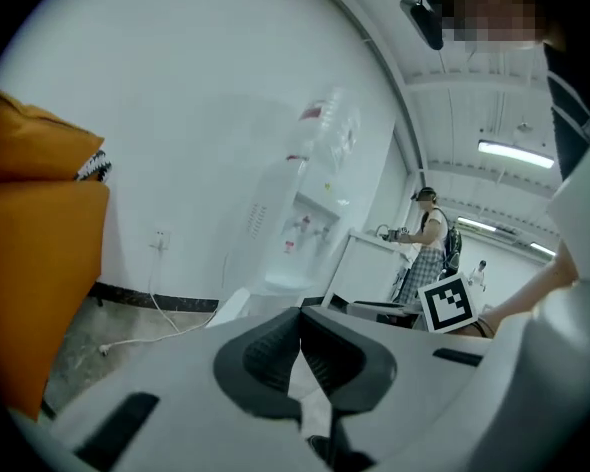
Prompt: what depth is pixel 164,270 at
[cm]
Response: That's 57.3 cm.

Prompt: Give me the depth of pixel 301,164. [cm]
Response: Depth: 42.7 cm.

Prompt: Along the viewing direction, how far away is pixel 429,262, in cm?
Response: It's roughly 117.0 cm from the lens.

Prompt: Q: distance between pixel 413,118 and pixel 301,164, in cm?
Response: Estimated: 254.0 cm.

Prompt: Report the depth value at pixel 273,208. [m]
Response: About 0.466 m.

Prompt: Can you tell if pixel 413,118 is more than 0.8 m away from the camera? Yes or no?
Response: Yes

